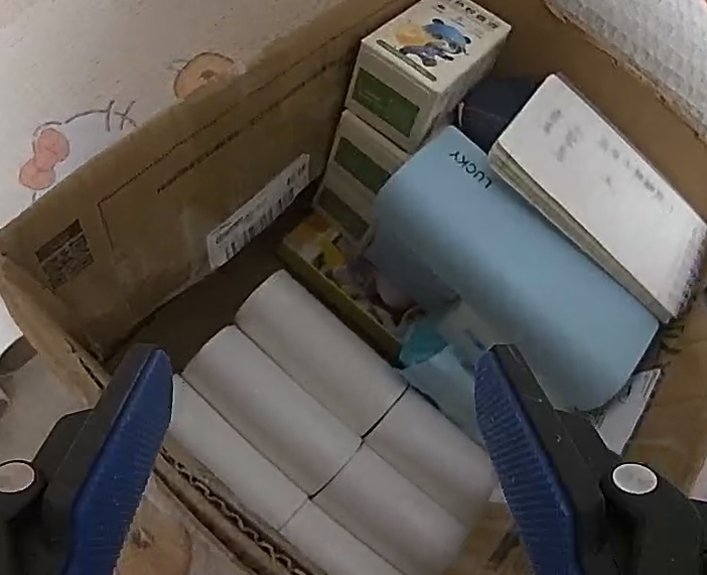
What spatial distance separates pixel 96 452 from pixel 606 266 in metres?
0.276

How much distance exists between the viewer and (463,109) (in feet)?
1.051

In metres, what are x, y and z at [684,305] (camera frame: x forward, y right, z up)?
(0.300, 0.177, -0.015)

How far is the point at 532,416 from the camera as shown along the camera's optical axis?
0.314ft

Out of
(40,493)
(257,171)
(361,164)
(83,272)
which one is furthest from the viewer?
(361,164)

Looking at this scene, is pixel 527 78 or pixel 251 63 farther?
pixel 527 78

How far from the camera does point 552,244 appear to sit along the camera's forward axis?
0.301m

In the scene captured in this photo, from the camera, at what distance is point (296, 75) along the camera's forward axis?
0.272 m

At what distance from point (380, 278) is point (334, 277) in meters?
0.030

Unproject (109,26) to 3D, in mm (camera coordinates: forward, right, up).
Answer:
(458, -206, 214)

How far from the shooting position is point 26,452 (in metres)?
0.332

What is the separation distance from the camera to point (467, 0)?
1.059 ft

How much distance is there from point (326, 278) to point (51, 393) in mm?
189

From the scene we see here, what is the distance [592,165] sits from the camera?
1.013ft

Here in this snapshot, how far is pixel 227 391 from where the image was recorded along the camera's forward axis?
33.1 cm

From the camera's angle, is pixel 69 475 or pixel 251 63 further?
pixel 251 63

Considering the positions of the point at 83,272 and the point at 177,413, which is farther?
the point at 177,413

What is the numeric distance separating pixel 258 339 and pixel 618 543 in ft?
0.951

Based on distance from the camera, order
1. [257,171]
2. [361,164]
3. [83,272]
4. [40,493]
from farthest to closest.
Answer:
[361,164], [257,171], [83,272], [40,493]

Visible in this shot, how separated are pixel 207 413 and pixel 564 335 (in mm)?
190

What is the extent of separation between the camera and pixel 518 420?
97 mm

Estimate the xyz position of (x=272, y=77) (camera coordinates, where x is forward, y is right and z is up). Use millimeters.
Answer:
(254, -35, 90)

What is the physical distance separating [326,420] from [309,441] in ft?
0.050
